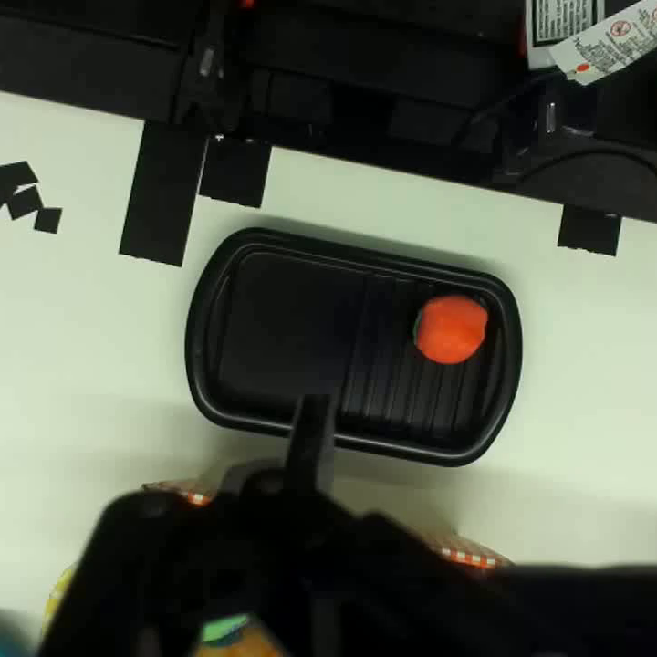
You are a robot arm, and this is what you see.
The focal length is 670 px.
Operator: From one position equally far from both, which of the tray located at <286, 329> or the peach plush toy would still fit entirely in the frame at a tighter zoom?
a: the tray
b: the peach plush toy
Robot: b: the peach plush toy
Operator: If x were measured rightward from the left edge, which of the peach plush toy and the image centre would have the higher x, the centre or the object?
a: the centre
b: the object
Robot: b: the object
